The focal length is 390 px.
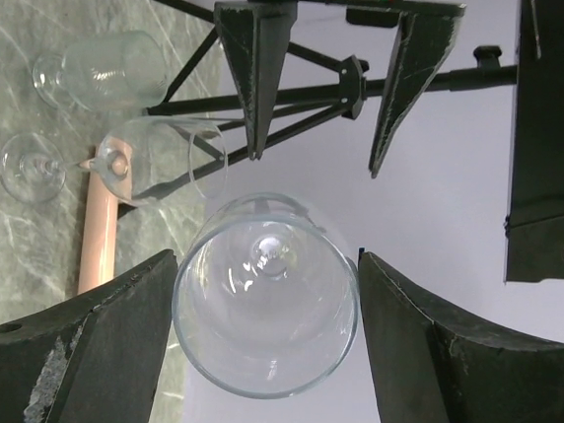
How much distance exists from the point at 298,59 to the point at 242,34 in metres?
0.570

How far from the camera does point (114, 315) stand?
9.2 cm

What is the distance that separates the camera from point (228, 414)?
1.990 ft

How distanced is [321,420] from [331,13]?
0.681 meters

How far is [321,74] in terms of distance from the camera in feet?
2.294

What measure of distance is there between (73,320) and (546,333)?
1.934ft

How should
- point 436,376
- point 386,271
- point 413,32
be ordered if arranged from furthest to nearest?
point 413,32, point 386,271, point 436,376

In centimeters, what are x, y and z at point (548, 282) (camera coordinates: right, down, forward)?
(35.4, 9.4, 51.1)

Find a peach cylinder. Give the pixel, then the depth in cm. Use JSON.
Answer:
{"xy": [96, 240], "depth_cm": 41.6}

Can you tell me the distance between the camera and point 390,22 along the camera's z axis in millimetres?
183

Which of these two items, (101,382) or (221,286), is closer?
(101,382)

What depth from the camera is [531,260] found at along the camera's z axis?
352mm

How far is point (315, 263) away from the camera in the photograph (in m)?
0.153

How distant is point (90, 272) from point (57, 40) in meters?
0.244

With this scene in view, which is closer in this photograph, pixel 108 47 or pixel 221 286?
pixel 221 286

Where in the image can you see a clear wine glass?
(264, 292)

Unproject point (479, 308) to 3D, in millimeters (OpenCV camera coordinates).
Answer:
(275, 134, 536)

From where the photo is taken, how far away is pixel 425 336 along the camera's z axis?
76 millimetres

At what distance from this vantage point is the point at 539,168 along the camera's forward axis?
13.30 inches
